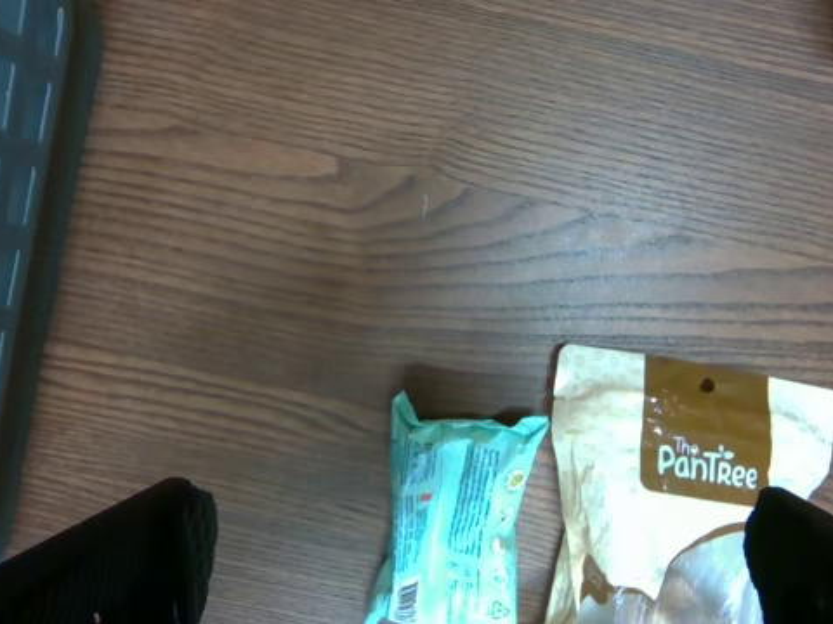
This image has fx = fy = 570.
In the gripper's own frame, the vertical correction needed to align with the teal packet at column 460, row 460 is 4 in down.
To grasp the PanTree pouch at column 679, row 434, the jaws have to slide right.
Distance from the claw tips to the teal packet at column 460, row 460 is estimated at 7 in.
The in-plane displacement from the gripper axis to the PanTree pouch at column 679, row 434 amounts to 4 in to the right and 4 in down.
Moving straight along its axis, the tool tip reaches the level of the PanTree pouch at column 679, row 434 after 6 in.
